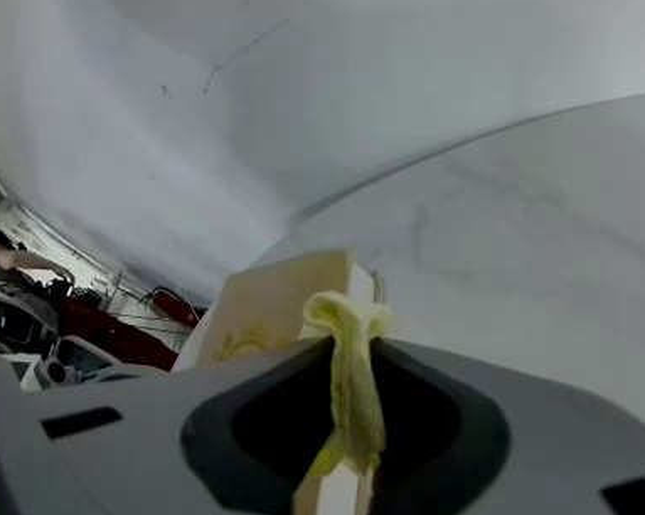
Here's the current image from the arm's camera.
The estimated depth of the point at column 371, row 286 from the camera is 187 millimetres.
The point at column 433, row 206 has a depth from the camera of 198 millimetres.
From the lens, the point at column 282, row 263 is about 205 millimetres away.
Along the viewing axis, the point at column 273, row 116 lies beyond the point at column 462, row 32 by 128 millimetres.
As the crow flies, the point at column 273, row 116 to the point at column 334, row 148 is 78 millimetres.
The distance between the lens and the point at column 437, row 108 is 192 millimetres.
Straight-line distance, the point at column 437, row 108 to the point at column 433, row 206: 94 millimetres.
